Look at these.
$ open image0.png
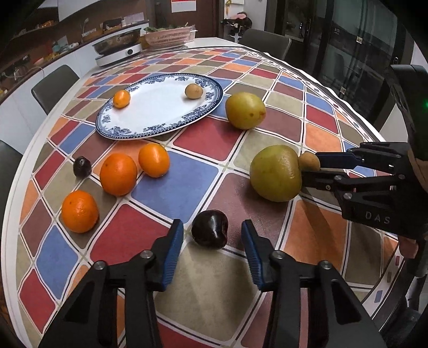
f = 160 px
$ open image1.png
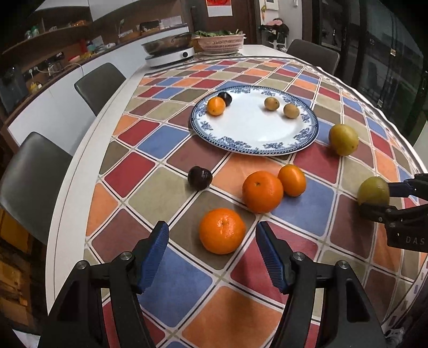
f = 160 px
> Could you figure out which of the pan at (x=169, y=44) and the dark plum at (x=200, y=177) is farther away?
the pan
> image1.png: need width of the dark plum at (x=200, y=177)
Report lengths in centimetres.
about 2.7 centimeters
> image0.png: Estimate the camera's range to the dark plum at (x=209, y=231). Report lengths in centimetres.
about 10.8 centimeters
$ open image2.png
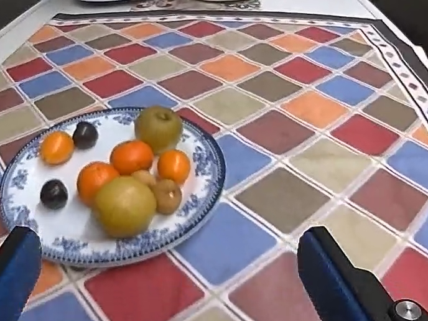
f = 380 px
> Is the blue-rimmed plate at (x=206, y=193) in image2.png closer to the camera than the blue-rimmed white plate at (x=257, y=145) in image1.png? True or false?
false
